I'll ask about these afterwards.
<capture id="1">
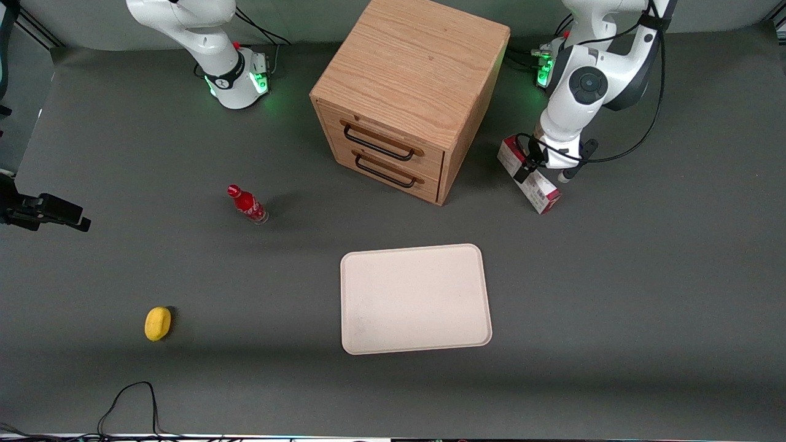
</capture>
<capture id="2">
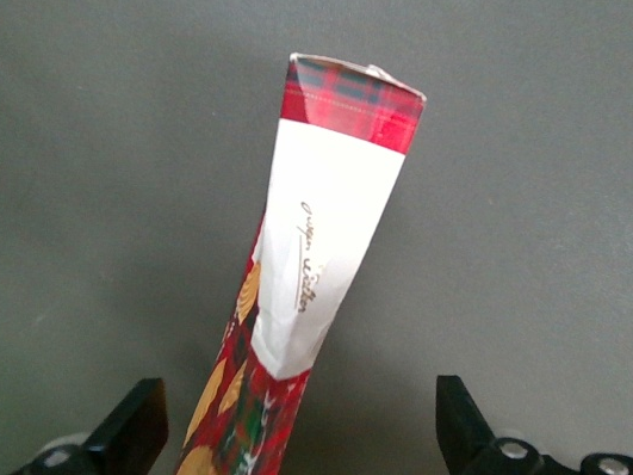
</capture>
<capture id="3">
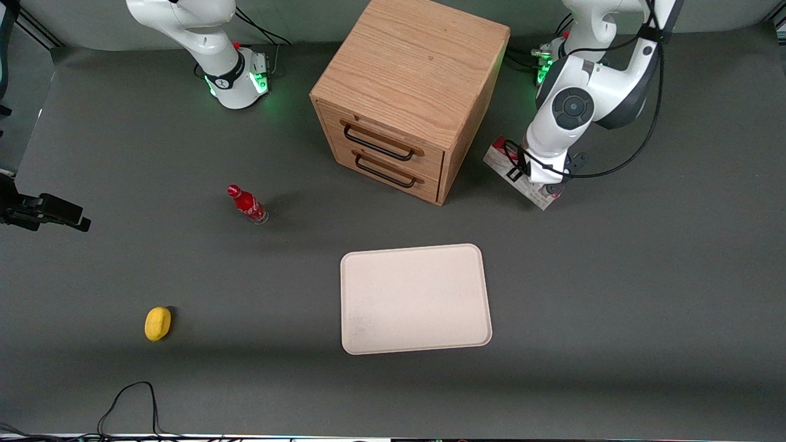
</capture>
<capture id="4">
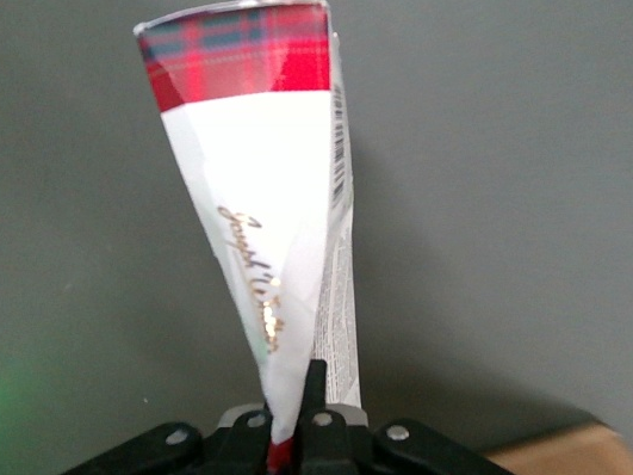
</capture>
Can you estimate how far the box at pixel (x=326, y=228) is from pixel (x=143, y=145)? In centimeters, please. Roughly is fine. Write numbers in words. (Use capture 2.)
fourteen centimetres
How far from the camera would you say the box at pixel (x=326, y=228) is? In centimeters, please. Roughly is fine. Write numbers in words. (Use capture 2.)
thirteen centimetres
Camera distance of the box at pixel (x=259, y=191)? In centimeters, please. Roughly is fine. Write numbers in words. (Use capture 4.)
eleven centimetres
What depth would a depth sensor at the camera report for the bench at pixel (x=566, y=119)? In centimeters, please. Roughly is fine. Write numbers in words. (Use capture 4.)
twenty-five centimetres
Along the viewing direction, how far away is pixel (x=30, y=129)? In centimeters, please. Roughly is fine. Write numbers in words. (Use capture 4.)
twenty-nine centimetres
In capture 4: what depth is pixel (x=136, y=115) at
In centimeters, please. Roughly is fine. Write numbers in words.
twenty-eight centimetres
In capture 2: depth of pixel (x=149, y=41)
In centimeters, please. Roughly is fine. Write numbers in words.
twenty-three centimetres
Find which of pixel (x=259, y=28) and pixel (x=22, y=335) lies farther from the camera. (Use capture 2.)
pixel (x=22, y=335)
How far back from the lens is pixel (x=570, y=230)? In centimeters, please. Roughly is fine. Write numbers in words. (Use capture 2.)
twenty-four centimetres
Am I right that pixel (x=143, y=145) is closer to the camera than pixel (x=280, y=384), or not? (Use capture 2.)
no
